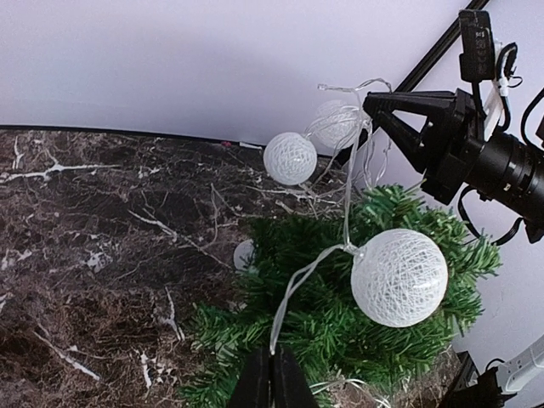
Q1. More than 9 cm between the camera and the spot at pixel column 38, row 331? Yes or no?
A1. yes

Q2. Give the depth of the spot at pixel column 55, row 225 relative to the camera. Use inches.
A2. approx. 12.0 in

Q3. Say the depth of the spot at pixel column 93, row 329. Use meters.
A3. approx. 0.261 m

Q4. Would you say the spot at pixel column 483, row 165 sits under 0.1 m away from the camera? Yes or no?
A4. no

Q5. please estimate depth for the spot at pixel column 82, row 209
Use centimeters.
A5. approx. 34.1 cm

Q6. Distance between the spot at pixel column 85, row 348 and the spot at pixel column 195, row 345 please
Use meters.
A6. approx. 0.129 m

